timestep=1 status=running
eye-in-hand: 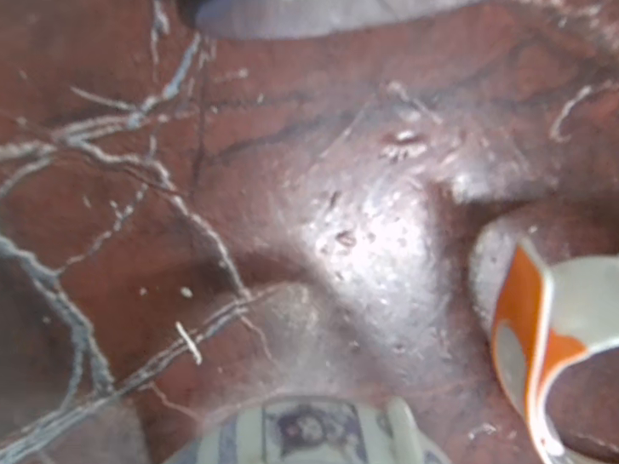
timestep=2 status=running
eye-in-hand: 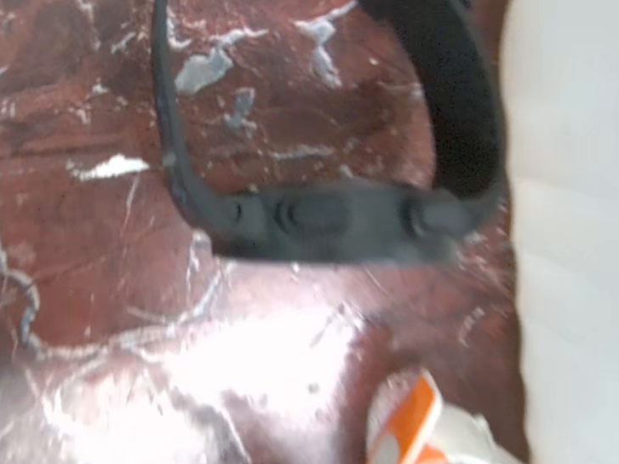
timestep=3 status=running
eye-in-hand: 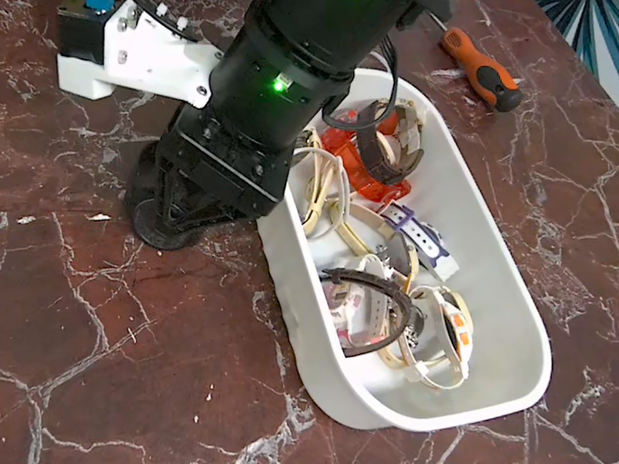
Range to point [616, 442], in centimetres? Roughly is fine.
Depth: 52 centimeters.
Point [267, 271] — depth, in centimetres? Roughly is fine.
Point [267, 271] sits about 42 centimeters away.
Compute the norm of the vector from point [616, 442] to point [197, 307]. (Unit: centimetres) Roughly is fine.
Around 34 centimeters.
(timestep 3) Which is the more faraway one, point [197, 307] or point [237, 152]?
That's point [197, 307].
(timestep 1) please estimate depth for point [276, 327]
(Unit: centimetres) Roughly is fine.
Roughly 11 centimeters.
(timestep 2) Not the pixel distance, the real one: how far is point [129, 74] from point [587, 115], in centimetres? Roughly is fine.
About 8 centimeters, straight-line.
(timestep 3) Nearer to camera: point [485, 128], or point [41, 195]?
Pretty sure it's point [41, 195].
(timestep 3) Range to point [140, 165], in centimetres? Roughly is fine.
Roughly 39 centimeters from the viewpoint.
